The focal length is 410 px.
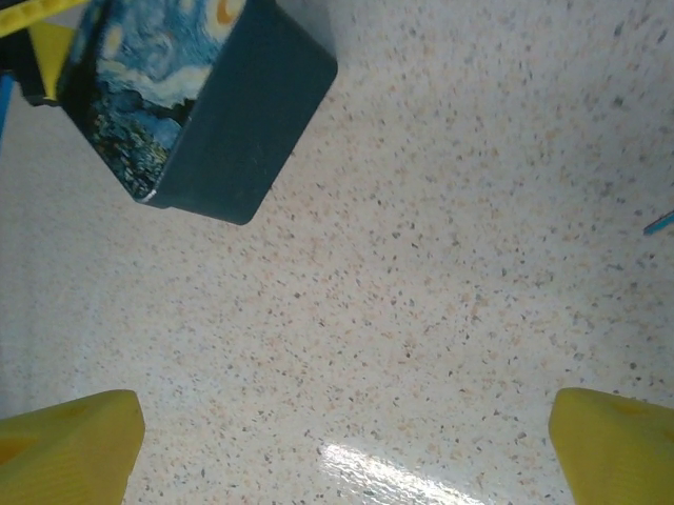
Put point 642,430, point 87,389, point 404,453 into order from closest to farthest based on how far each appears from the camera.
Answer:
point 642,430 → point 404,453 → point 87,389

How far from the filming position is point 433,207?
0.206 m

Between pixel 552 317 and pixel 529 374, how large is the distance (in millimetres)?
26

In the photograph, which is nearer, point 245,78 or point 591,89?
point 591,89

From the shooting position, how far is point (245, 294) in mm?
269

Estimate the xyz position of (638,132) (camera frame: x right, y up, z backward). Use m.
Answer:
(0.120, 0.050, -0.163)

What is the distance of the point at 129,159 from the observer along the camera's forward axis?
22.8cm

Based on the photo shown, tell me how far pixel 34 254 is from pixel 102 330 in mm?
181

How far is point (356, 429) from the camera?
213 millimetres

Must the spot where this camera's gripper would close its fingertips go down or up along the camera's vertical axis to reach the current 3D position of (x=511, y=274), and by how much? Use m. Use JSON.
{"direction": "up", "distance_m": 0.027}

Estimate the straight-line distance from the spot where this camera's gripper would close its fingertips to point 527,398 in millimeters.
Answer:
114

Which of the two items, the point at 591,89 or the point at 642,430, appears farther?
the point at 591,89

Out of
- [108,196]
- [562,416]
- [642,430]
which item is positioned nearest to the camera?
[642,430]

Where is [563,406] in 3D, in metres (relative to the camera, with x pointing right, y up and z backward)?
(0.049, -0.033, -0.089)

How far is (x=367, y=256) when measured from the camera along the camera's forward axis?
22.3 centimetres

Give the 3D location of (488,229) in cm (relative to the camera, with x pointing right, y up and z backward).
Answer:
(6.9, 1.2, -19.0)

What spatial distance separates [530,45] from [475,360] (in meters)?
0.148

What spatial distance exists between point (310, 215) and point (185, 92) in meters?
0.093

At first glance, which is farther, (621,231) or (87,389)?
(87,389)

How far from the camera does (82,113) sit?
10.51 inches

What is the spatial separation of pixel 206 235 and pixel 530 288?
0.217m

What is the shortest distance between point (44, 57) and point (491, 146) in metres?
0.326

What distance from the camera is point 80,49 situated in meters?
0.279

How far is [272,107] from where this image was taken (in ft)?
0.757

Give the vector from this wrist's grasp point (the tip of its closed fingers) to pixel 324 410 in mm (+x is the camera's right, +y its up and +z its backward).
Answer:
(-9, -50, -132)

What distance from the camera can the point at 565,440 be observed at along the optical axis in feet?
0.292

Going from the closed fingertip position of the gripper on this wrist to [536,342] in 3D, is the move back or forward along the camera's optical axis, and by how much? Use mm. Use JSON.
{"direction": "forward", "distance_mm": 80}
